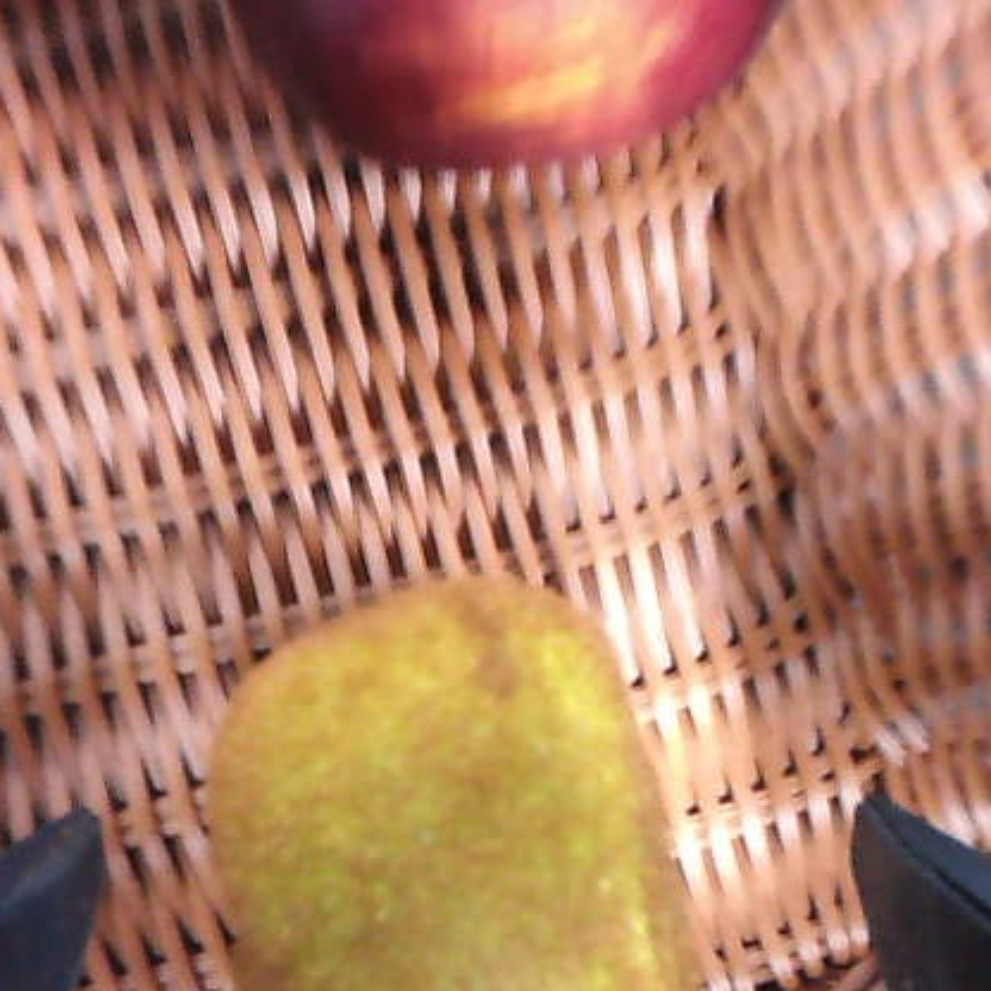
TCP to the red-and-yellow apple at pixel (503, 60) along tool axis: 1.0 inches
in-plane offset from the gripper's centerline to the red-and-yellow apple at pixel (503, 60): Right: 0.0 inches, up: 3.2 inches
measured fingertip distance to the golden fruit at pixel (453, 870): 0.5 inches
